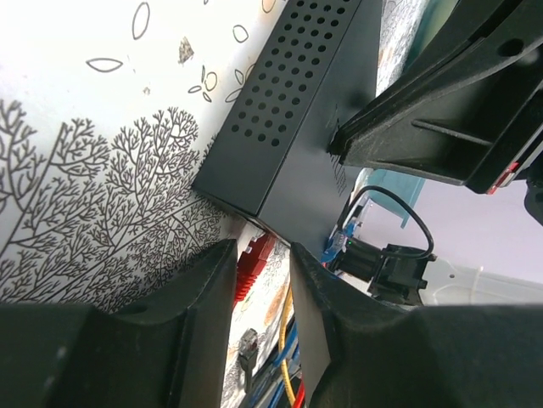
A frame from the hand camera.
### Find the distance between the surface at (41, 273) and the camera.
Roughly 7.0 centimeters.

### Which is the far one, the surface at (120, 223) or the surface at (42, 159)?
The surface at (120, 223).

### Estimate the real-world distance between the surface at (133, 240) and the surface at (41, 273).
Roughly 2.5 centimeters.

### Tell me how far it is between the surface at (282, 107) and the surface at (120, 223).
Roughly 5.9 centimeters.

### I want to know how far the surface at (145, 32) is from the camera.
Roughly 7.0 centimeters.

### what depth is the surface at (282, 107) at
Roughly 10.5 centimeters.

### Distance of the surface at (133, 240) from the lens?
Roughly 9.2 centimeters.

